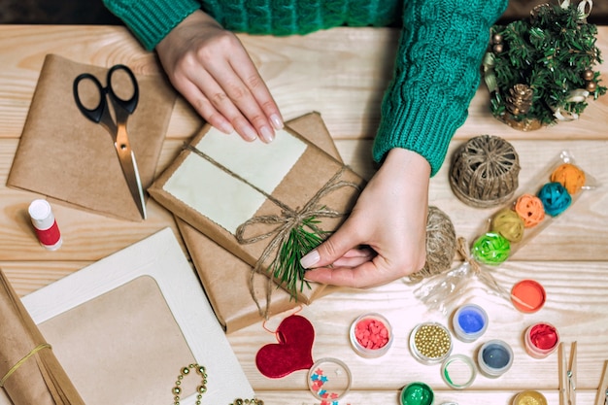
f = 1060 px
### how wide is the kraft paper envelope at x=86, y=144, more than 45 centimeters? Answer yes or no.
No

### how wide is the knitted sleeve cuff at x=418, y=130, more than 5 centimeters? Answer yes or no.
Yes

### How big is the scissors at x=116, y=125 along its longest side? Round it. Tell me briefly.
It comes to about 18 centimeters.

